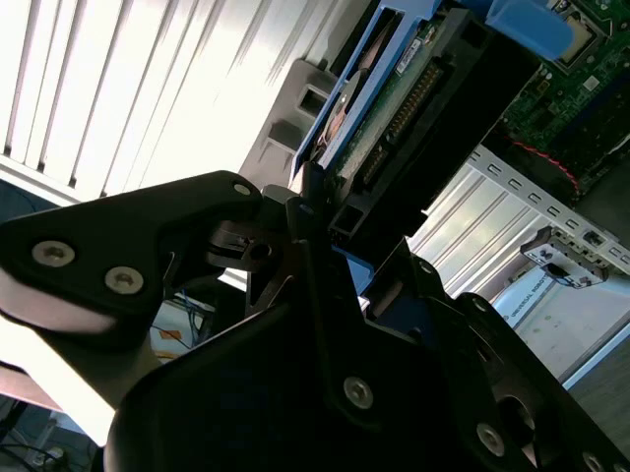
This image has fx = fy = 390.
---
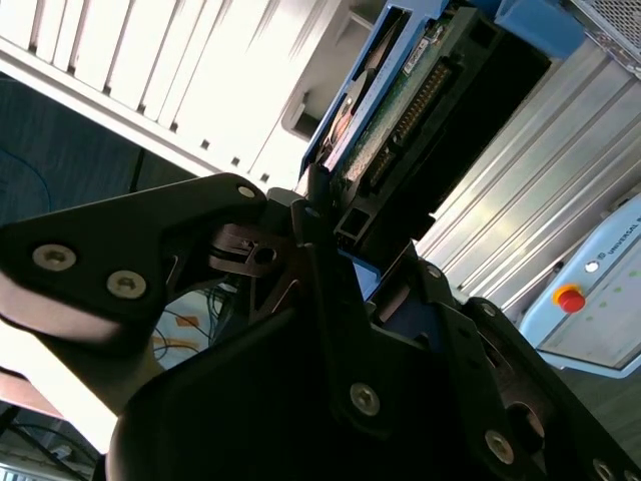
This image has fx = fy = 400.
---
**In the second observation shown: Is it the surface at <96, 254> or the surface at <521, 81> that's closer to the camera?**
surface at <96, 254>

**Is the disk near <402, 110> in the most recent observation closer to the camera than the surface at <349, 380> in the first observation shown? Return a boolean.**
False

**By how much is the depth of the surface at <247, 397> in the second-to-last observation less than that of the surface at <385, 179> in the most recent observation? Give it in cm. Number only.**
6

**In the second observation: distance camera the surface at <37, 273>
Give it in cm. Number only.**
7

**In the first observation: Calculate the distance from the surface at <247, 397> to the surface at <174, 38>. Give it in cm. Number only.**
43

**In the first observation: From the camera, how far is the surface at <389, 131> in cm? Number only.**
11

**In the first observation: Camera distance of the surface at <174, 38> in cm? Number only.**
41

